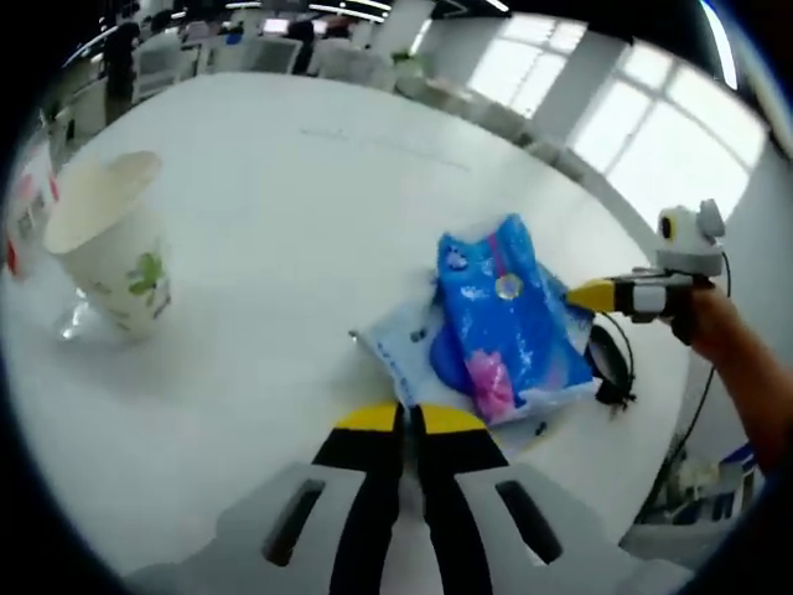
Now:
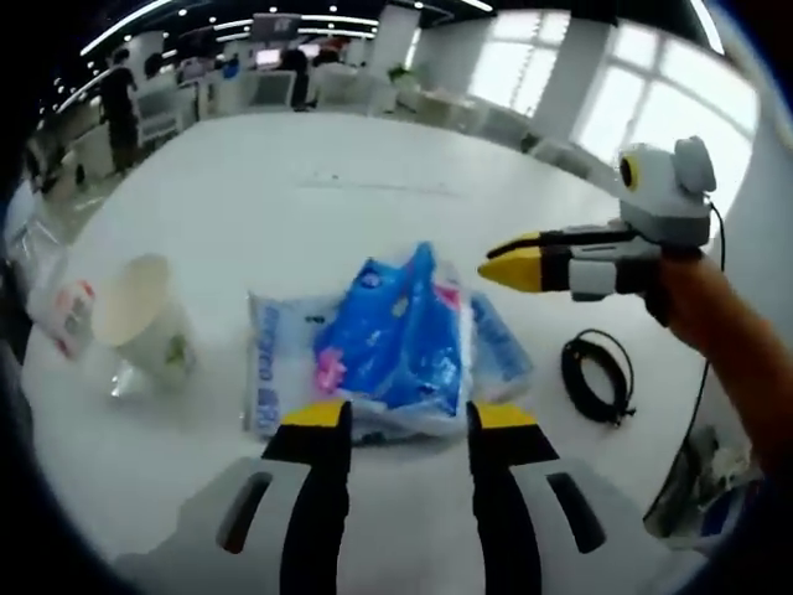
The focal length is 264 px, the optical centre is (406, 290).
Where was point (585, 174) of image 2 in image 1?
[577, 177]
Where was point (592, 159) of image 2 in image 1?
[586, 165]
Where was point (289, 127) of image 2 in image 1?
[294, 87]
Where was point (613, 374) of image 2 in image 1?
[612, 360]
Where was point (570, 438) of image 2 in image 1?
[580, 416]
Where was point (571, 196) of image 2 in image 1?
[564, 195]
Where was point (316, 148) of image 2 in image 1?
[321, 107]
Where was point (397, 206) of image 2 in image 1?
[405, 167]
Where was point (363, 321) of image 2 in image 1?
moved
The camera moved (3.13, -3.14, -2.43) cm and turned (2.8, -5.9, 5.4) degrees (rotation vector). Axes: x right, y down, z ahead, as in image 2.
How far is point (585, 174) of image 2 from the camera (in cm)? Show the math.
Same point in image 1: (577, 177)
Lens distortion: too large to triangulate
Depth by eye ≈ 194.2 cm
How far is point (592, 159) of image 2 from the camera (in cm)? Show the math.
Same point in image 1: (586, 165)
Lens distortion: too large to triangulate
Depth by eye ≈ 182.0 cm
